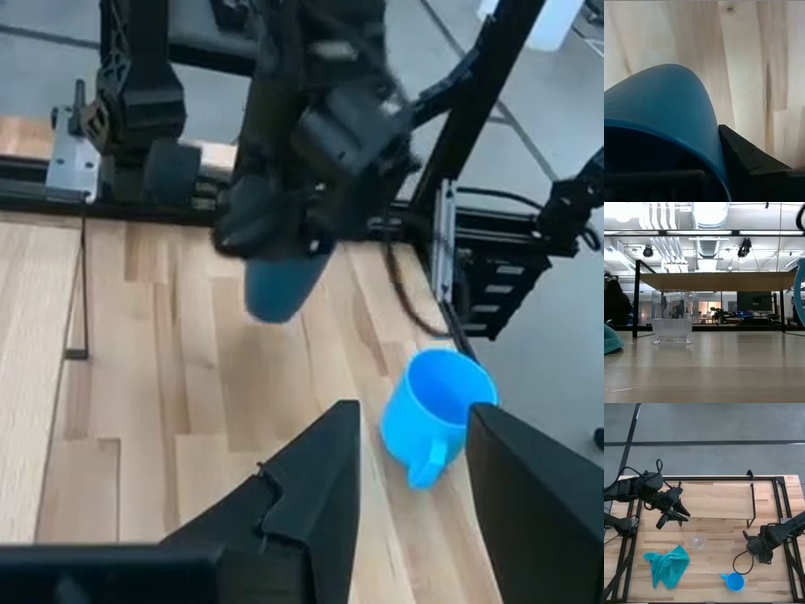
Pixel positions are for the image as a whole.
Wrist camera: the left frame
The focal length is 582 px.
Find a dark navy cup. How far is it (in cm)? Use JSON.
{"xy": [284, 282], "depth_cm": 49.1}
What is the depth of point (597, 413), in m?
1.994
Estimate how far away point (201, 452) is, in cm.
50.1
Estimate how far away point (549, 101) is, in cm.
378.4
